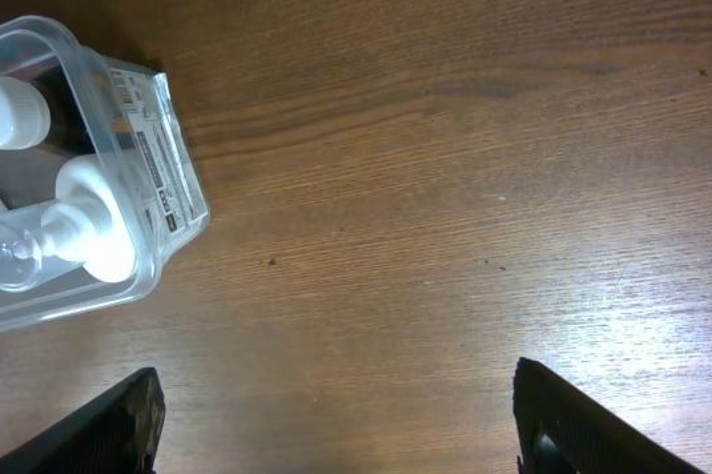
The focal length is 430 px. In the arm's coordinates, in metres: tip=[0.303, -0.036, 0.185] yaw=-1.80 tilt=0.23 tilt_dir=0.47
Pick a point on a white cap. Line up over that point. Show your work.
White cap: at (0, 109)
Spot straight below the gripper: (367, 212)
Gap right in the image ≈ -0.146 m
Gap up in the image ≈ 0.062 m
Image right, in the arm's axes = (cos(yaw), sin(yaw)) = (cos(-1.80), sin(-1.80)) = (-0.227, -0.974)
Image up, in the arm's axes = (-sin(yaw), cos(yaw)) = (0.974, -0.227)
Move = gap right × image right + gap up × image up = -0.146 × (-0.227, -0.974) + 0.062 × (0.974, -0.227) = (0.094, 0.128) m
Target = tip + move = (0.303, -0.036) + (0.094, 0.128) = (0.397, 0.092) m
Length of the move = √(0.094² + 0.128²) = 0.159 m
Already lined up (within 0.02 m)? 0.159 ≥ 0.02, so no
